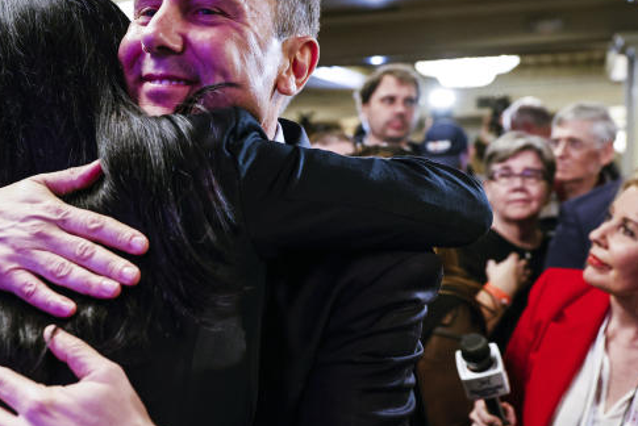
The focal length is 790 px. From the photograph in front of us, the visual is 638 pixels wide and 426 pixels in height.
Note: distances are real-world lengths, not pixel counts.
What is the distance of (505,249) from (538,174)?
0.26 m

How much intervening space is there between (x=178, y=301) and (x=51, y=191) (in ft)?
0.56

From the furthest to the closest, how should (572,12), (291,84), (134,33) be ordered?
(572,12)
(291,84)
(134,33)

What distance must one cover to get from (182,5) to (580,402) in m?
1.29

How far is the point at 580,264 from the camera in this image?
2.48 meters

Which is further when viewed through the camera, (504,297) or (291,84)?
(504,297)

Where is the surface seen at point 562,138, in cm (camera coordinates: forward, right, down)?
(365, 105, -32)

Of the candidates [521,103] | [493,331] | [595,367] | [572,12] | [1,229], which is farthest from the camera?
[572,12]

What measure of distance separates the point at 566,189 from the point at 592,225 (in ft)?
3.86

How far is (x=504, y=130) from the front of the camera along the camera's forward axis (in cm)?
449

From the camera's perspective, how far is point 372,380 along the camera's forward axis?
78 cm

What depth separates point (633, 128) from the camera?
606 centimetres

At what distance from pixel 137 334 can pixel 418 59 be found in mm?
7048

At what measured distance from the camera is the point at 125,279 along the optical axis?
0.68m

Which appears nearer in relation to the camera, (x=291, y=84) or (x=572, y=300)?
(x=291, y=84)

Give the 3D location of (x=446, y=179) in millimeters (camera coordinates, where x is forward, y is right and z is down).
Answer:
(914, 140, -37)

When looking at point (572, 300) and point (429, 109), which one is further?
point (429, 109)

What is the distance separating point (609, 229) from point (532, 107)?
228cm

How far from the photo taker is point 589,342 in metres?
1.88

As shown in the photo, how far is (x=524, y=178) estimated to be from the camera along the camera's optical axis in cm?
265

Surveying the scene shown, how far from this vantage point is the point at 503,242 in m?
2.61

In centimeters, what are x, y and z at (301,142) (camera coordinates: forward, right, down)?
(104, -2, -9)

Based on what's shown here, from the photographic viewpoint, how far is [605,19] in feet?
21.9
